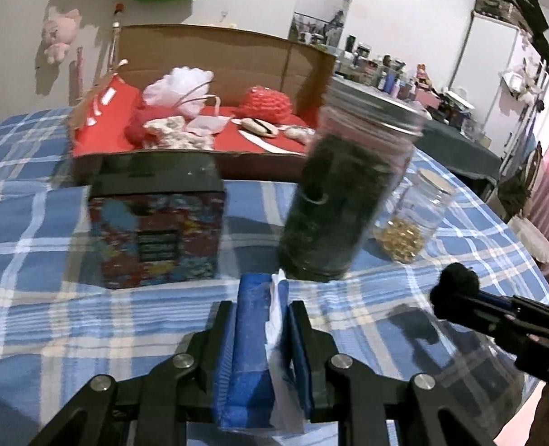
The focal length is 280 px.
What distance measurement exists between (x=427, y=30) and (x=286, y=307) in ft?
6.648

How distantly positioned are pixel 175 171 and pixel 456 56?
229.2 cm

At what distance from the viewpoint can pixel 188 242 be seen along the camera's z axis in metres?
0.140

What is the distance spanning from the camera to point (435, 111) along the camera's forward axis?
1.301 m

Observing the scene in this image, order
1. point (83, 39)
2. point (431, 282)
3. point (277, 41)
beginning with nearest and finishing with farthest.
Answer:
point (431, 282)
point (277, 41)
point (83, 39)

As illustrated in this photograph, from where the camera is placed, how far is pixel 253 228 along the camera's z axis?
0.214 meters

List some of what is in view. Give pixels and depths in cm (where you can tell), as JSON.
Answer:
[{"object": "white puff", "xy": [178, 86], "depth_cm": 32.2}, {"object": "blue checked tablecloth", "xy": [11, 287]}, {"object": "red floor", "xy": [242, 142], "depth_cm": 33.1}, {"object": "black lid", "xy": [156, 175], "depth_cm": 12.6}]

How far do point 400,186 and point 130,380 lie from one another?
389 millimetres

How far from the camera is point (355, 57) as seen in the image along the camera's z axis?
1.127 m

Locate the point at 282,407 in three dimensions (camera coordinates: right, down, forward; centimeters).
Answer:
(0.4, 6.7, 8.5)

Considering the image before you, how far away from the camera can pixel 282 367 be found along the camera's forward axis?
9.6cm

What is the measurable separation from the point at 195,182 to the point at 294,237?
0.076m

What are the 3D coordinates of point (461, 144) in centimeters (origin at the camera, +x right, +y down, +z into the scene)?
(88.5, -38.1, 105.9)

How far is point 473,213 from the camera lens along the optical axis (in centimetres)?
38.6

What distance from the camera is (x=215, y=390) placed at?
0.068 metres

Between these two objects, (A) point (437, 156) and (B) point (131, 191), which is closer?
(B) point (131, 191)

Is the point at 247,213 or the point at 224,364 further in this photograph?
the point at 247,213

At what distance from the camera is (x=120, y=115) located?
0.284 m
